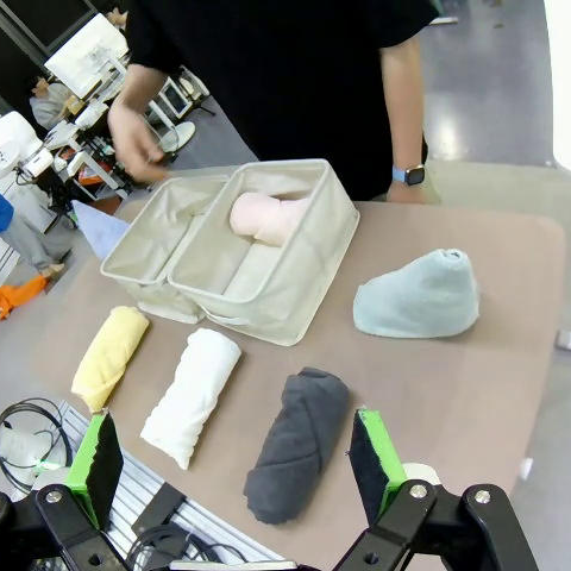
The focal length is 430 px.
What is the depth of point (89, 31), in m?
2.785
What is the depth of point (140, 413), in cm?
78.5
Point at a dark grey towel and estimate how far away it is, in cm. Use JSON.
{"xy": [301, 440], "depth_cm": 51.9}
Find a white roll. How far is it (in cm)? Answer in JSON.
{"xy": [182, 411], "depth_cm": 64.7}
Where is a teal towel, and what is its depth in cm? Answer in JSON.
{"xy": [425, 300], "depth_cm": 47.1}
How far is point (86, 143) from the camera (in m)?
3.126
